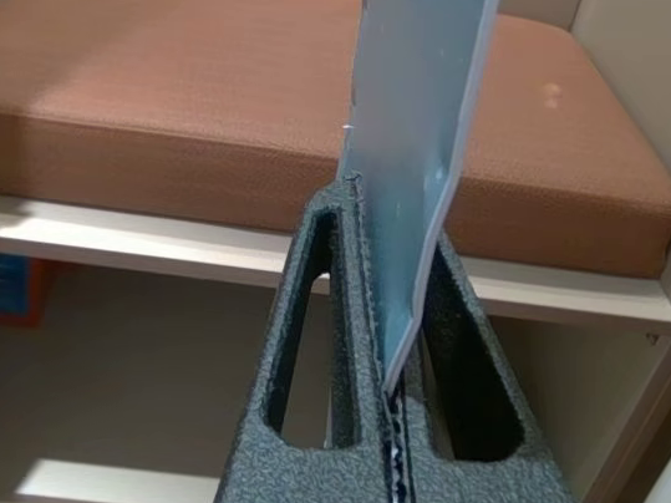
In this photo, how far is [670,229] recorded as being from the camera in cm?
76.1

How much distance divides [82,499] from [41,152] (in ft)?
1.38

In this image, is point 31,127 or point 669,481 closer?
point 31,127

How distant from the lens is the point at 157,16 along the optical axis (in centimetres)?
86.3

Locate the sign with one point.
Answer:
[422, 67]

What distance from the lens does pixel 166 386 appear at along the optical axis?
3.424ft

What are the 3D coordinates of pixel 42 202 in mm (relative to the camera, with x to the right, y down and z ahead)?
(-265, -45, 713)

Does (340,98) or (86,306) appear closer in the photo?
(340,98)

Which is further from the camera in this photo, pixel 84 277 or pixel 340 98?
pixel 84 277

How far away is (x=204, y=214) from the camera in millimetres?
728

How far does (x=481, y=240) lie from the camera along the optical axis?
756 mm

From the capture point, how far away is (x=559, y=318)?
0.75 m

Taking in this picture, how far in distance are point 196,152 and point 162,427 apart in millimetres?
438

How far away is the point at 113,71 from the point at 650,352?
0.57m

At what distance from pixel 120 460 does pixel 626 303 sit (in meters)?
0.59

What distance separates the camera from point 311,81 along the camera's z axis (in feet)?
2.63

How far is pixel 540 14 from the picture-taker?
1.10 metres

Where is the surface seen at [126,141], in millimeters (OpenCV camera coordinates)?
(-181, -95, 684)
